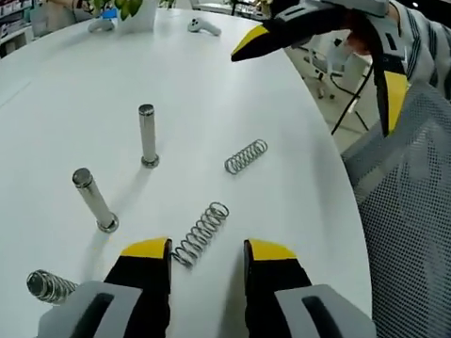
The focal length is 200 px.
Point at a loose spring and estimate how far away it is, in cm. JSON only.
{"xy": [202, 233], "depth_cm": 13.7}
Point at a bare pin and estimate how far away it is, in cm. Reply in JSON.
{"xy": [93, 197], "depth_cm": 9.7}
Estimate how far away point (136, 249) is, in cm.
8.7
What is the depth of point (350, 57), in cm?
215.1
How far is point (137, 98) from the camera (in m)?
0.254
